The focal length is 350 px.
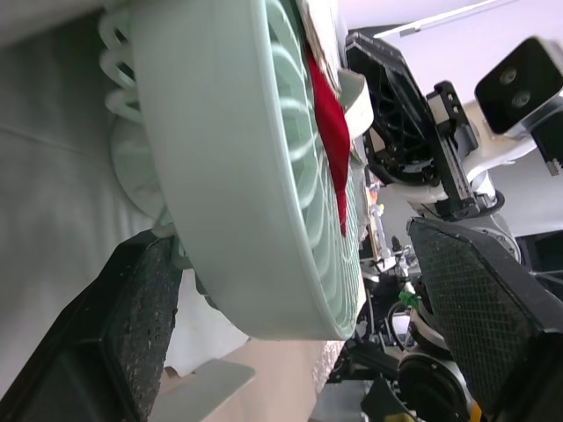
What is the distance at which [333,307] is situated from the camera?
0.074m

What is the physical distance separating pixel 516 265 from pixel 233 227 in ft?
0.179

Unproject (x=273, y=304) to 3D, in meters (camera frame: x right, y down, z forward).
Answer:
(-0.002, 0.019, 0.070)

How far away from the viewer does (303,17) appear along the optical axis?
0.079 meters

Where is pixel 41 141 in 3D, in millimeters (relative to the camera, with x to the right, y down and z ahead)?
(-68, -20, 98)

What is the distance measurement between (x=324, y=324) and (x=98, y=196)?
0.277 ft

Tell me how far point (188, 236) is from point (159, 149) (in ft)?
0.053

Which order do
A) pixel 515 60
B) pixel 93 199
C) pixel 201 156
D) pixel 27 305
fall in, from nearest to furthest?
pixel 201 156
pixel 27 305
pixel 93 199
pixel 515 60

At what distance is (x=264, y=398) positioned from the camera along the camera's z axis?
0.205m

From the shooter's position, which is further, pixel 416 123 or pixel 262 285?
pixel 416 123

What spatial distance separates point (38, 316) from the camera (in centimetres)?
8.6

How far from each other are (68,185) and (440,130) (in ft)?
0.588

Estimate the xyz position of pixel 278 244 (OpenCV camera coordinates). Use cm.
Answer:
(0.0, 0.6, 6.1)

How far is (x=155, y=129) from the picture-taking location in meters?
0.060

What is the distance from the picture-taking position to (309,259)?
0.203 ft

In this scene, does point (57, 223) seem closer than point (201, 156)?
No

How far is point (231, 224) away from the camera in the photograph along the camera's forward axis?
61 mm

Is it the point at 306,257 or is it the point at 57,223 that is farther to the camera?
the point at 57,223

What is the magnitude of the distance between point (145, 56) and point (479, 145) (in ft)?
0.648

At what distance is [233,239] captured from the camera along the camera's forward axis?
62mm

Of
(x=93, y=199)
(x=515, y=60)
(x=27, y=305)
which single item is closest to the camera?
(x=27, y=305)

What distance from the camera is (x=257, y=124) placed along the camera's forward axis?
0.055m

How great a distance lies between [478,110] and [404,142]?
0.167 feet
